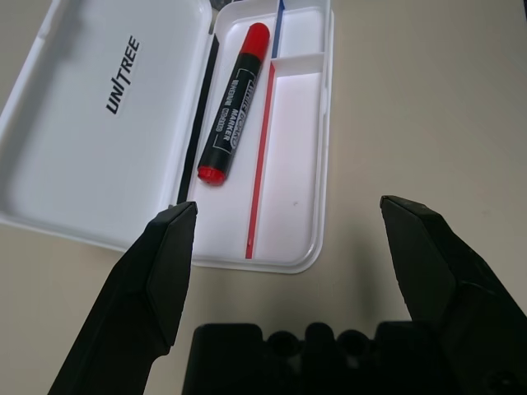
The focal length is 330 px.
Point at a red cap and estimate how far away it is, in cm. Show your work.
Location: (257, 39)
Edges: (246, 36), (268, 44)
Apparent span = sqrt((268 - 246)**2 + (44 - 36)**2) = 23 px
True span ~ 1.6 cm
Depth = focal length * true span / apparent span = 330 * 1.6 / 23 = 23.0 cm
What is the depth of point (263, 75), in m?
0.23
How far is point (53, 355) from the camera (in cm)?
18.8
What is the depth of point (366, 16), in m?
0.23
